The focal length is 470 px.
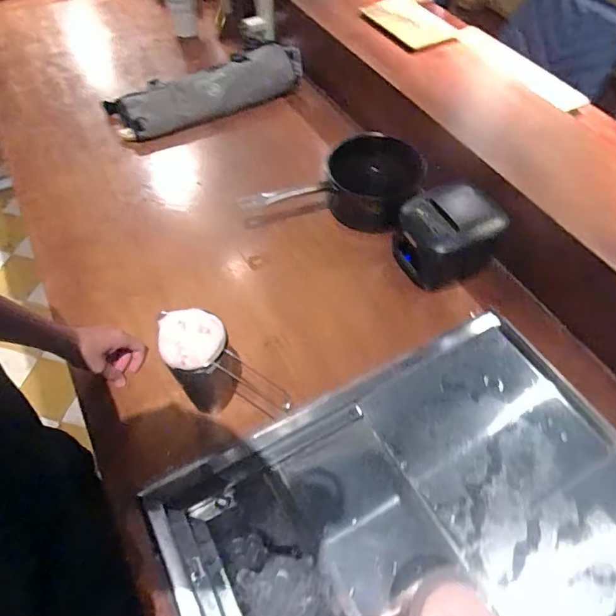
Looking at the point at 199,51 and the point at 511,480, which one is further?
the point at 199,51

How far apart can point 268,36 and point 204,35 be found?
23.0cm

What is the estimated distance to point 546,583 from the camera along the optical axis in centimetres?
57.9

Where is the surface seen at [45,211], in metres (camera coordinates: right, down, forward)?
(-0.526, -0.192, 0.947)

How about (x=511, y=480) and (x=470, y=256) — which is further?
(x=470, y=256)

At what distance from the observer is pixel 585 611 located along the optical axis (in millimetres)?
562

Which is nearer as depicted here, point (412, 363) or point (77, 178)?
point (412, 363)

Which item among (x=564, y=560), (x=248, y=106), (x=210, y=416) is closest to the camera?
(x=564, y=560)

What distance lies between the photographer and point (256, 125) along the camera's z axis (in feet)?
3.670

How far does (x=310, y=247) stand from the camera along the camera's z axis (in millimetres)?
899

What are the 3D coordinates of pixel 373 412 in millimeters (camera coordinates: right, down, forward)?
(99, 158, 719)

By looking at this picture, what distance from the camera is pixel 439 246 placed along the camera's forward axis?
0.774 meters

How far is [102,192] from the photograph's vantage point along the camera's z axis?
994mm

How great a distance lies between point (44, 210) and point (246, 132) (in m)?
0.469

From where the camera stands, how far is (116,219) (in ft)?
3.129

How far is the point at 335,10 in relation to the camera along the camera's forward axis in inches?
43.36

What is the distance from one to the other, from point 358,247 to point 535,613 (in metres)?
0.608

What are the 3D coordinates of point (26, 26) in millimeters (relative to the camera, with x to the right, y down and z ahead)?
(-797, -795, 1340)

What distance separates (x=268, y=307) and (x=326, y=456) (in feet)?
0.935

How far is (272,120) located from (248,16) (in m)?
0.367

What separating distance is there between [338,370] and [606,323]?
1.371 ft

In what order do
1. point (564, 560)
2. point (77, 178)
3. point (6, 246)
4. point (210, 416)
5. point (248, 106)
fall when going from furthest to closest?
point (6, 246) → point (248, 106) → point (77, 178) → point (210, 416) → point (564, 560)

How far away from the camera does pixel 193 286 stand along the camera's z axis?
0.856 m
